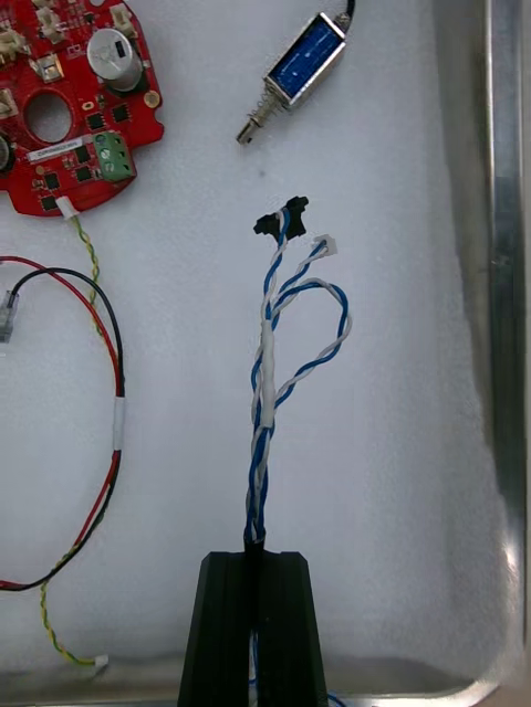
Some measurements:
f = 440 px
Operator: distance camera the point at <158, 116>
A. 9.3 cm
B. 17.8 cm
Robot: B
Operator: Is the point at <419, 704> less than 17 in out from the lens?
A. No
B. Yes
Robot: B
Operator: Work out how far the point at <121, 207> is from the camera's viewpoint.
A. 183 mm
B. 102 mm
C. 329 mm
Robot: A
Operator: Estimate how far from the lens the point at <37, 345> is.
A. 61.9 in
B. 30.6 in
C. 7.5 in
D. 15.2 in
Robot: C
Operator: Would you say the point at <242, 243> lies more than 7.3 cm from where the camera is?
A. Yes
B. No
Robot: A
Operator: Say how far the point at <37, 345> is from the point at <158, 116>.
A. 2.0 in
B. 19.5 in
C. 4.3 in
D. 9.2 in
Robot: C
